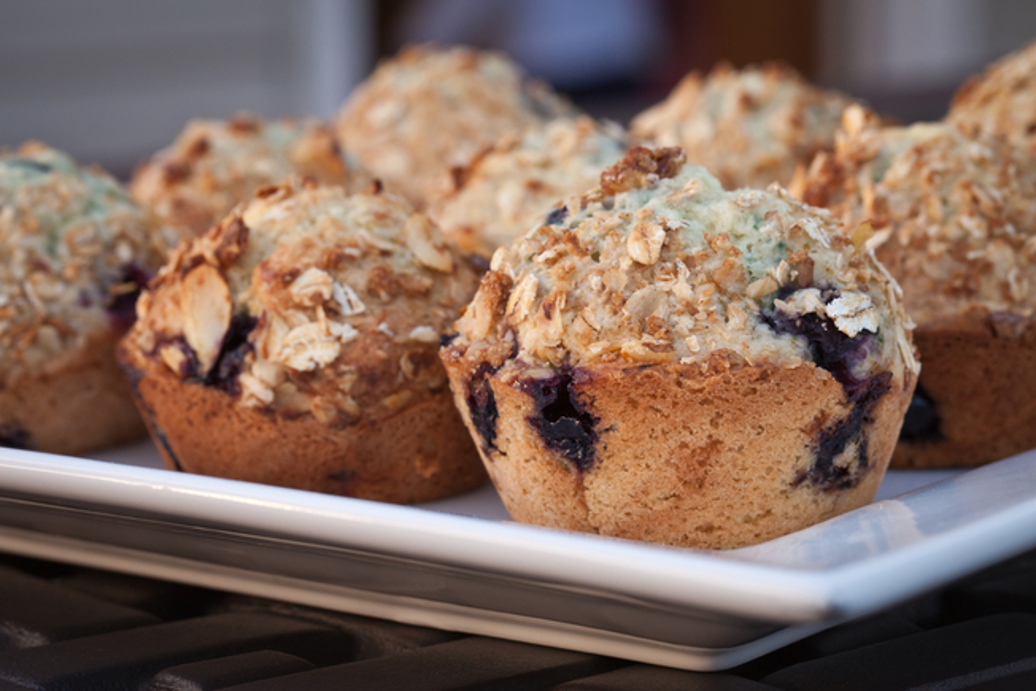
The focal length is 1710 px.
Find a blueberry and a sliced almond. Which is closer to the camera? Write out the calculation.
Blueberry: at (563, 420), depth ~ 25.5 cm
Sliced almond: at (205, 313), depth ~ 28.8 cm
Depths: 25.5 < 28.8
Closer to the camera: blueberry
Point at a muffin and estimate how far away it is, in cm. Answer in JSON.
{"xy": [684, 362], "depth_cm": 24.6}
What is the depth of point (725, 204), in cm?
26.2
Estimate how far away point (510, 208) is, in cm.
32.8
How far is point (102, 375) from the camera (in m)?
0.325
